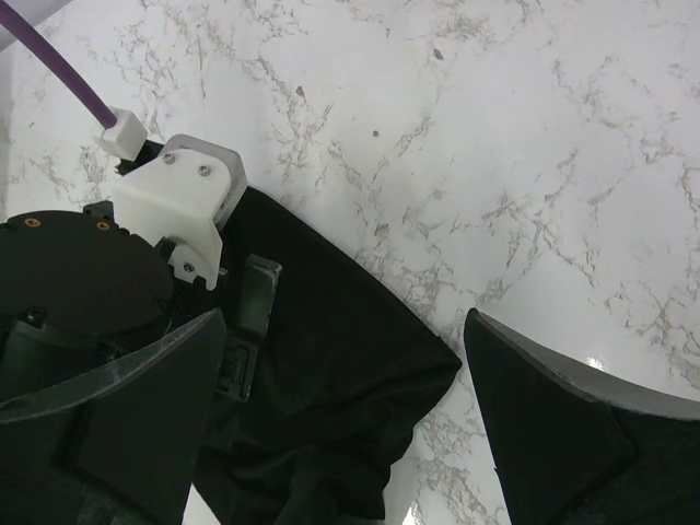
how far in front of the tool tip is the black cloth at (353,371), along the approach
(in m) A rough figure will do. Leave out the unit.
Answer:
0.06
